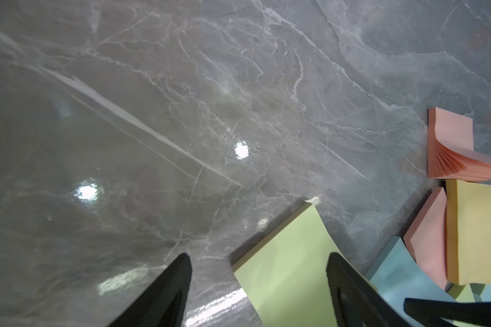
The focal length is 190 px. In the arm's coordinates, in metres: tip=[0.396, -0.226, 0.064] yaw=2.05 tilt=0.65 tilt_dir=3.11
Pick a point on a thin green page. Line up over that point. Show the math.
Thin green page: pixel (280, 272)
Where the gripper would land: (239, 235)
Offset right in the image ≈ 0.029 m
Offset up in the image ≈ -0.026 m
Image right, in the arm's axes = (cos(yaw), sin(yaw)) = (cos(2.05), sin(2.05)) = (-0.461, 0.887)
Image up, in the arm's axes = (-sin(yaw), cos(yaw)) = (-0.887, -0.461)
Move = offset right · image right + offset up · image up = 0.029 · (-0.461, 0.887) + (-0.026) · (-0.887, -0.461) = (0.010, 0.038) m
Target = tip + move = (0.396, -0.226) + (0.010, 0.038) = (0.406, -0.188) m
Distance to move = √(0.010² + 0.038²) = 0.039 m
Lined up already (within 0.02 m)? 0.039 ≥ 0.02, so no
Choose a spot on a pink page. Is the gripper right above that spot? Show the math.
Pink page: pixel (424, 238)
Where the gripper would land: (239, 235)
Offset right in the image ≈ 0.194 m
Offset up in the image ≈ -0.021 m
Image right, in the arm's axes = (cos(yaw), sin(yaw)) = (cos(2.05), sin(2.05)) = (-0.461, 0.887)
Image up, in the arm's axes = (-sin(yaw), cos(yaw)) = (-0.887, -0.461)
Move = offset right · image right + offset up · image up = 0.194 · (-0.461, 0.887) + (-0.021) · (-0.887, -0.461) = (-0.071, 0.182) m
Target = tip + move = (0.396, -0.226) + (-0.071, 0.182) = (0.325, -0.044) m
Distance to move = √((-0.071)² + 0.182²) = 0.195 m
Lined up (within 0.02 m)? 0.195 ≥ 0.02, so no
